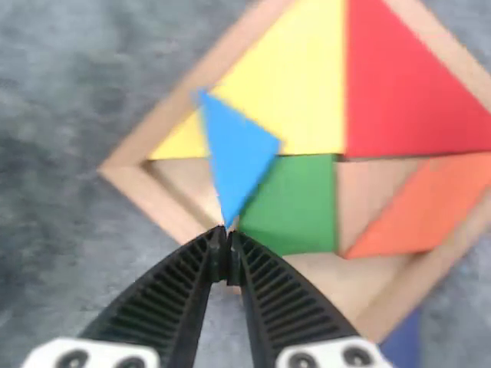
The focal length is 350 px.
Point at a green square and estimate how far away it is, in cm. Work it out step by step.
Location: (296, 202)
Endpoints: (285, 156), (288, 255)
Span in pixels = √((288 - 285)² + (255 - 156)²) = 99 px
Real span ≈ 3.6 cm
Distance from the camera = focal length × real span / span in pixels = 350 × 3.6 / 99 = 12.7 cm
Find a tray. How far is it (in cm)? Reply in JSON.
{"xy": [123, 170], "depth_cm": 12.3}
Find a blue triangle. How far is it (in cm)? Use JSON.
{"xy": [238, 149], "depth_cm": 12.4}
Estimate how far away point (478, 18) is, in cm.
13.7
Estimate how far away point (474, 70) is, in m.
0.129
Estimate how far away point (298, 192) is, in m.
0.128
